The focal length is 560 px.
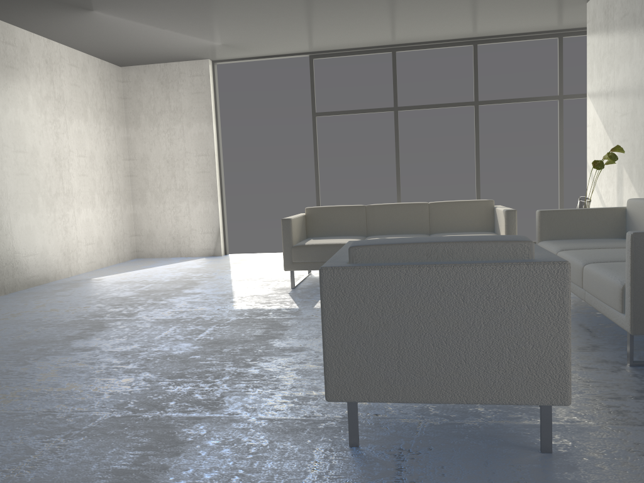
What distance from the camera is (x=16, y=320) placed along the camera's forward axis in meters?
3.97

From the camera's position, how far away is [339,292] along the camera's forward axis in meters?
1.74

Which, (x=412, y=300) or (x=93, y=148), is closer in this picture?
(x=412, y=300)

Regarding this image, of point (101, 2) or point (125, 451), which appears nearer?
point (125, 451)

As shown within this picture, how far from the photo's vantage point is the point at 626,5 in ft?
14.7

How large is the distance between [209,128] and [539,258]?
598cm

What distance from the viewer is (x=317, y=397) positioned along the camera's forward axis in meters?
2.25

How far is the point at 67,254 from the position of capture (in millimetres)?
5994

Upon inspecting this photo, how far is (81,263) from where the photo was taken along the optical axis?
20.5 ft

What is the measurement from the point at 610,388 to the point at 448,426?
75cm

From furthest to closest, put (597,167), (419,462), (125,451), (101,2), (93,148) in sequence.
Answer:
(93,148), (101,2), (597,167), (125,451), (419,462)

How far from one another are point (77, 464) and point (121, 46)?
5505mm

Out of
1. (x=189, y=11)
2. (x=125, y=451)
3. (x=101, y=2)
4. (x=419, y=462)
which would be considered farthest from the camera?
(x=189, y=11)

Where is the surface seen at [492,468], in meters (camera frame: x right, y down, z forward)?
(0.50, 0.66, 1.63)

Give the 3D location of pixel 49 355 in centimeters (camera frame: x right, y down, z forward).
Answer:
(-148, 62, 303)

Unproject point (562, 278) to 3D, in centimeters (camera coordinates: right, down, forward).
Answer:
(70, 11, 163)

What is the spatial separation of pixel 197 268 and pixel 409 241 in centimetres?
471

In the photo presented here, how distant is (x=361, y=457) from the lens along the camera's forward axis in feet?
5.70

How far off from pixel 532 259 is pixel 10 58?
532 centimetres

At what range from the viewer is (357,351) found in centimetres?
175

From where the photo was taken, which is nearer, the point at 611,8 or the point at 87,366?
the point at 87,366

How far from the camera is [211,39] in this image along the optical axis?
6102 millimetres

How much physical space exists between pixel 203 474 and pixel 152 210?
19.9 feet
